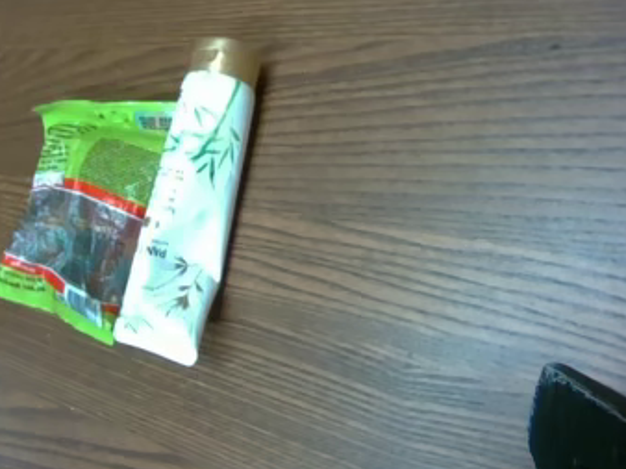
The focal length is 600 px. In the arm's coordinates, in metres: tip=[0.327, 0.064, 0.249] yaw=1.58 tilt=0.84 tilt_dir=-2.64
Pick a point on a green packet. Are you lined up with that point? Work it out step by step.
Green packet: pixel (63, 269)
Going straight down, the gripper lands at: (467, 365)
Gap right in the image ≈ -0.264 m
Gap up in the image ≈ 0.062 m
Image right, in the arm's axes = (cos(yaw), sin(yaw)) = (cos(1.58), sin(1.58)) = (-0.009, 1.000)
Image up, in the arm's axes = (-sin(yaw), cos(yaw)) = (-1.000, -0.009)
Move = gap right * image right + gap up * image up = -0.264 * (-0.009, 1.000) + 0.062 * (-1.000, -0.009) = (-0.060, -0.265) m
New position = tip + move = (0.327, 0.064) + (-0.060, -0.265) = (0.267, -0.201) m
Length of the move = sqrt((-0.060)^2 + (-0.265)^2) = 0.272 m
Lined up (within 0.02 m)? 0.272 >= 0.02, so no
